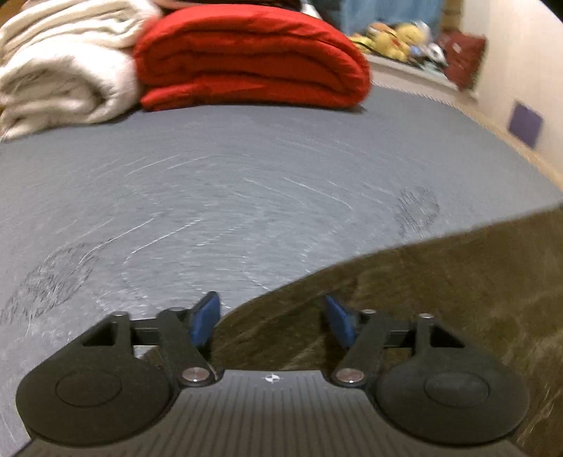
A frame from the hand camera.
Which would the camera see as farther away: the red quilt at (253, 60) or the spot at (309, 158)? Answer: red quilt at (253, 60)
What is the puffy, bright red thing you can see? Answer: A folded quilt or blanket
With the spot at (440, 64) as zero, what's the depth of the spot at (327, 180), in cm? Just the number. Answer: -72.7
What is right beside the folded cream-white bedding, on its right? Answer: The folded red bedding
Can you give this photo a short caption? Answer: A bed with a grey patterned sheet, a rumpled brown cover in front and folded bedding at the back.
